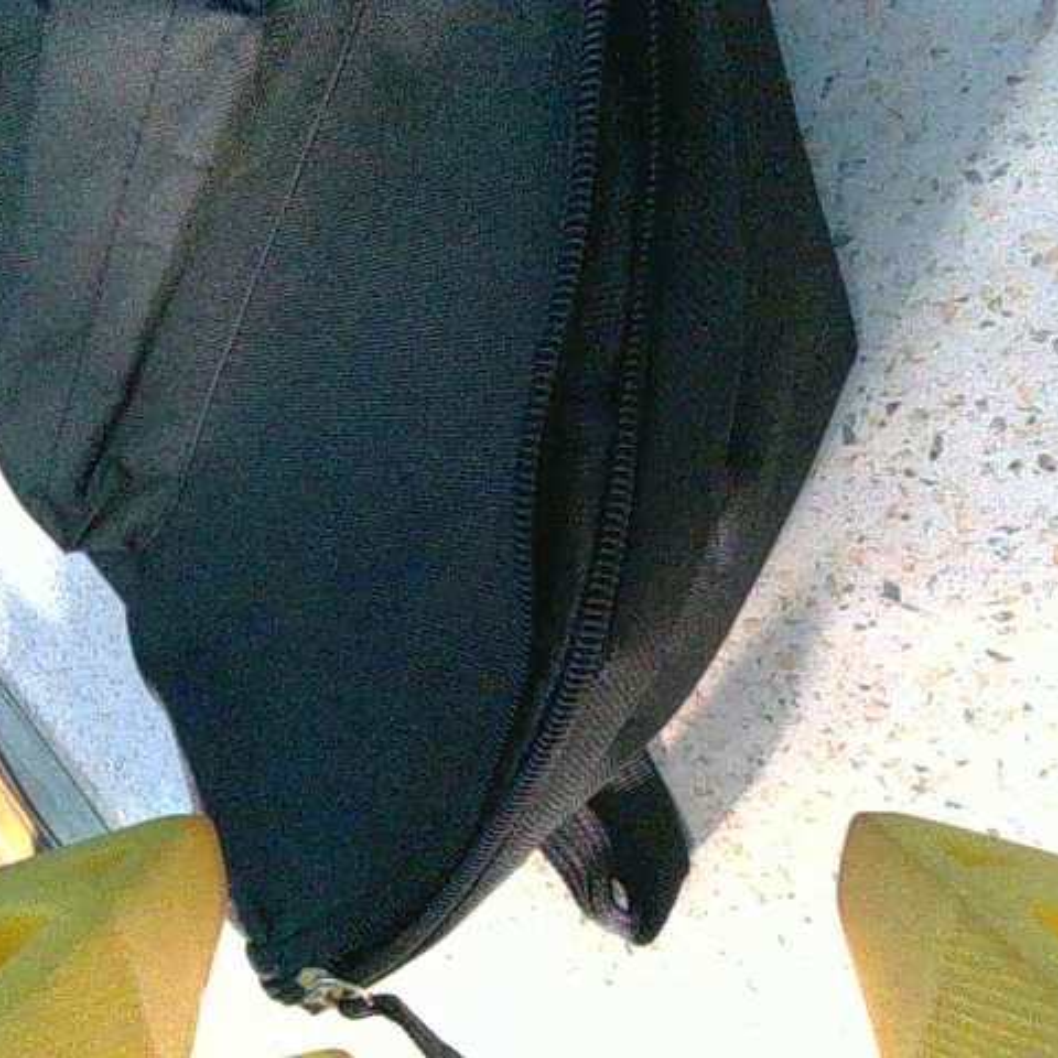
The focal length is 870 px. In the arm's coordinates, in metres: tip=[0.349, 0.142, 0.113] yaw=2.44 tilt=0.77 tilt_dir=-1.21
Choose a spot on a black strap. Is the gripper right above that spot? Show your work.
Black strap: pixel (618, 854)
Spot straight below the gripper: (863, 664)
Offset right in the picture: about -0.054 m
Offset up in the picture: about -0.054 m
Picture right, in the arm's axes = (cos(yaw), sin(yaw)) = (cos(2.44), sin(2.44)) = (-0.764, 0.645)
Picture up, in the arm's axes = (-sin(yaw), cos(yaw)) = (-0.645, -0.764)
Move = offset right * picture right + offset up * picture up = -0.054 * (-0.764, 0.645) + (-0.054) * (-0.645, -0.764) = (0.076, 0.006) m
Goal = tip + move = (0.349, 0.142) + (0.076, 0.006) = (0.425, 0.148) m
Length of the move = sqrt(0.076^2 + 0.006^2) = 0.076 m
Lined up (within 0.02 m)? 0.076 >= 0.02, so no
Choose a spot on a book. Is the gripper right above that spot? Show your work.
Book: pixel (25, 805)
Spot straight below the gripper: (863, 664)
Offset right in the picture: about -0.414 m
Offset up in the picture: about -0.138 m
Picture right, in the arm's axes = (cos(yaw), sin(yaw)) = (cos(2.44), sin(2.44)) = (-0.764, 0.645)
Picture up, in the arm's axes = (-sin(yaw), cos(yaw)) = (-0.645, -0.764)
Move = offset right * picture right + offset up * picture up = -0.414 * (-0.764, 0.645) + (-0.138) * (-0.645, -0.764) = (0.405, -0.162) m
Goal = tip + move = (0.349, 0.142) + (0.405, -0.162) = (0.754, -0.020) m
Length of the move = sqrt(0.405^2 + (-0.162)^2) = 0.436 m
Lined up (within 0.02 m)? 0.436 >= 0.02, so no
